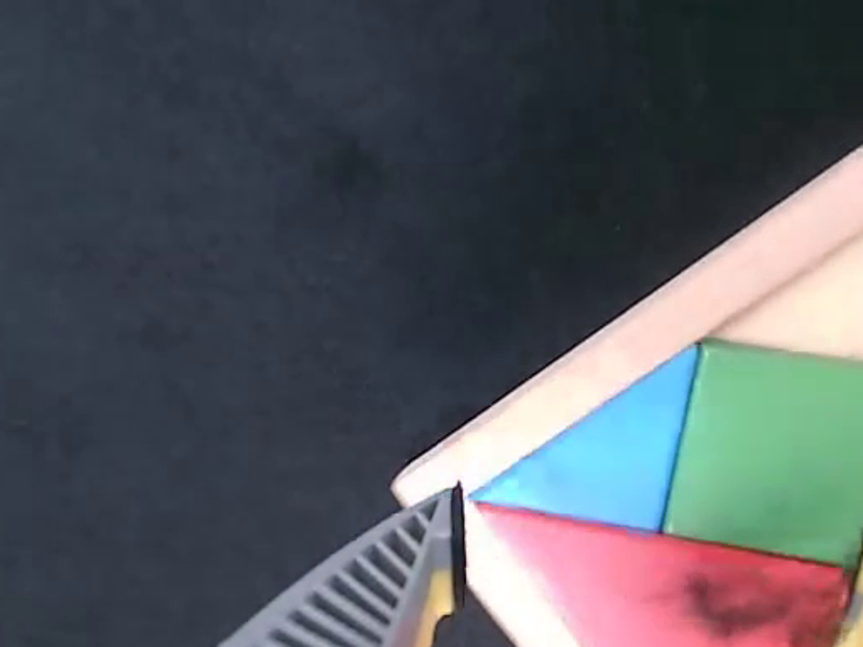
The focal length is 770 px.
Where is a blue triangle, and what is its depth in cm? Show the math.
Position in the image: (602, 467)
Opposite edges: (582, 419), (655, 529)
Apparent size = sqrt((655 - 582)**2 + (529 - 419)**2) = 132 px
Actual size ~ 2.4 cm
Distance from the camera = focal length * actual size / apparent size = 770 * 2.4 / 132 = 14.0 cm
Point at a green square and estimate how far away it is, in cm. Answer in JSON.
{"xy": [787, 448], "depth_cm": 13.0}
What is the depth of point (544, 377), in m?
0.134
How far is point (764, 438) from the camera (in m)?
0.130
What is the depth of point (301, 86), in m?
0.126
